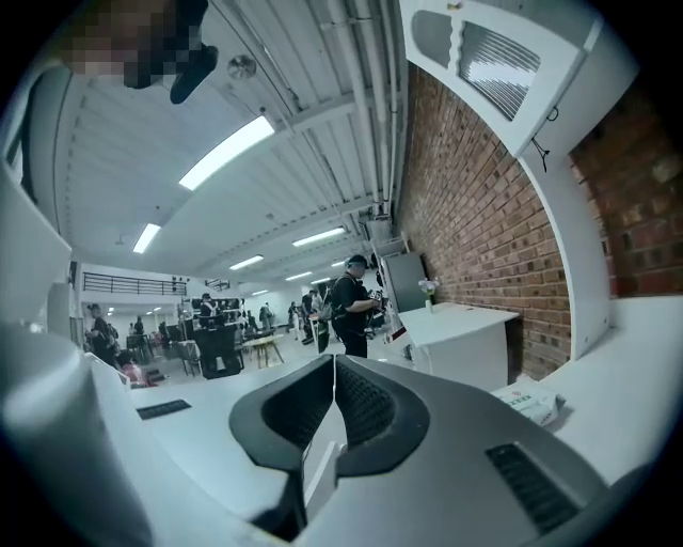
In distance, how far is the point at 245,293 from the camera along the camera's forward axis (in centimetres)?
396.6

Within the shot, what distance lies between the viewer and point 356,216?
353.6cm

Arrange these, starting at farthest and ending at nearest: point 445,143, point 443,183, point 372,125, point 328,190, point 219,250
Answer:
point 219,250, point 328,190, point 372,125, point 443,183, point 445,143

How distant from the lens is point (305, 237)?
336.9cm

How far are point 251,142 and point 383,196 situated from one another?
203.2 centimetres

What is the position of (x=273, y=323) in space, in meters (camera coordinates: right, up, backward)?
(-1.729, -1.249, -3.897)

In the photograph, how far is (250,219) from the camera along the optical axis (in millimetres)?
2675

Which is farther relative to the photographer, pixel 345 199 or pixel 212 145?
pixel 345 199

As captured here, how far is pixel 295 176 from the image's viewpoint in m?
2.045

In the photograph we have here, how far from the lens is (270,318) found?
3876mm

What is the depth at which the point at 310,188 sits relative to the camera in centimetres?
236.8

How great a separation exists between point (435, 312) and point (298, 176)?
239.6 cm

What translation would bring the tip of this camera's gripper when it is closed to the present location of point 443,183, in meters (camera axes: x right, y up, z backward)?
(0.831, 0.789, -0.966)

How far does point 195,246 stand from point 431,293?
4334 millimetres

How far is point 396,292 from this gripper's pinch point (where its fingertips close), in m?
2.158

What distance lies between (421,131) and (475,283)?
4.413ft

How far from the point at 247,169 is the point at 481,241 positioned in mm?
2511

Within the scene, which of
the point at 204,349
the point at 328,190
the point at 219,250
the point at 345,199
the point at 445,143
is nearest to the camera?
the point at 445,143

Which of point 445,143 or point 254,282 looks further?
point 254,282

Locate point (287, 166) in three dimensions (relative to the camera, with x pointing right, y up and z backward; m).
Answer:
(-0.695, 1.416, -1.824)

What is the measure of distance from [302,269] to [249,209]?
1962mm

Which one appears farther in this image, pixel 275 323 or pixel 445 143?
pixel 275 323

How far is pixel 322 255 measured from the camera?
4069 millimetres

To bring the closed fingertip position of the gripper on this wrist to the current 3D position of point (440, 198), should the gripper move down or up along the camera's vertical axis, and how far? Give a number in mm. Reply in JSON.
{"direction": "up", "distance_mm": 725}

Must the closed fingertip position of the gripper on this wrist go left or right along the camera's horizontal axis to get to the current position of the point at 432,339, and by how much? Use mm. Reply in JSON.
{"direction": "right", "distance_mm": 481}

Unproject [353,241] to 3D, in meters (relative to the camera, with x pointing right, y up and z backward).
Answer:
(0.331, 0.845, -4.126)

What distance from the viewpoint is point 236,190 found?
193.0 cm
